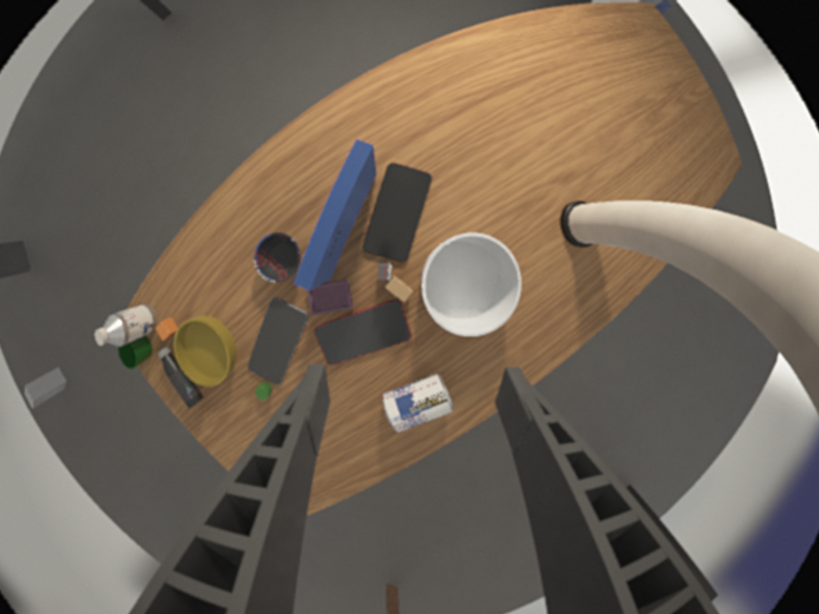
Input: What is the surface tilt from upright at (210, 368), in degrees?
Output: 89
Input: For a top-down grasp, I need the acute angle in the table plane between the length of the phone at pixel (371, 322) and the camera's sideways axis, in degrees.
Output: 18
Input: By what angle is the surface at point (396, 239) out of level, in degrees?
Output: 0
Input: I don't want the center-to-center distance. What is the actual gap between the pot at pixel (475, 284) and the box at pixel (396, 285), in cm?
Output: 1.4
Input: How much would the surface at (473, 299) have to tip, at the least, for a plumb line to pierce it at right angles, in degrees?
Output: 0
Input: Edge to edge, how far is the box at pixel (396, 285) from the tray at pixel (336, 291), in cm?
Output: 6.0
